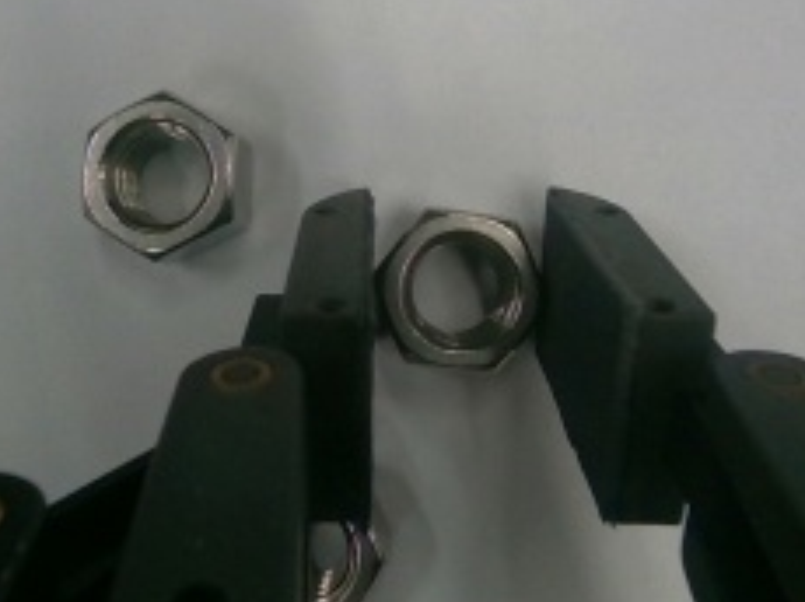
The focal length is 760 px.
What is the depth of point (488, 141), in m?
0.112
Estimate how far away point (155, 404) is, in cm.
11.2
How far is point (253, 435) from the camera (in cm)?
6.3
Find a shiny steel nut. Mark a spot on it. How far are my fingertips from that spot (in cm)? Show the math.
Where the fingertips would meet: at (447, 267), depth ~ 11.2 cm
Shiny steel nut: at (477, 348), depth ~ 8.8 cm
Forward = object depth - fingertip depth = 8.8 - 11.2 = -2.4 cm
Right of the fingertips ~ 0.2 cm
Down from the fingertips ~ 0.8 cm
Total distance = sqrt(forward**2 + right**2 + down**2) = sqrt((-2.4)**2 + 0.2**2 + 0.8**2) = 2.5 cm
